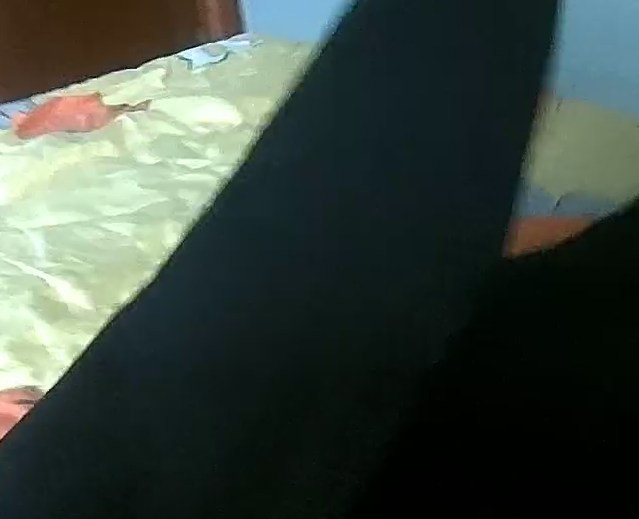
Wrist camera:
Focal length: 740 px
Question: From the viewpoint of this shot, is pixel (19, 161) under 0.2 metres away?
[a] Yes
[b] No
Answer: [b] No

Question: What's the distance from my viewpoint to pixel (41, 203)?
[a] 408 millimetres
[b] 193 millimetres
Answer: [a] 408 millimetres

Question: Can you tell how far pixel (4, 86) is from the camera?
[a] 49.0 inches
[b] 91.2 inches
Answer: [b] 91.2 inches

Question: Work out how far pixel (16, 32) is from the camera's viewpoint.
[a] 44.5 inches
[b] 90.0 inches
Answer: [b] 90.0 inches

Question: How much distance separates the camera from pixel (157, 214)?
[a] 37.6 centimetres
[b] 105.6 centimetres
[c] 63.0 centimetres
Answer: [a] 37.6 centimetres

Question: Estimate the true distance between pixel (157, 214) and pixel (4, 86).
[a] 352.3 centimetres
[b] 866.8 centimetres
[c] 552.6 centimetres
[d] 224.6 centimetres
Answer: [d] 224.6 centimetres

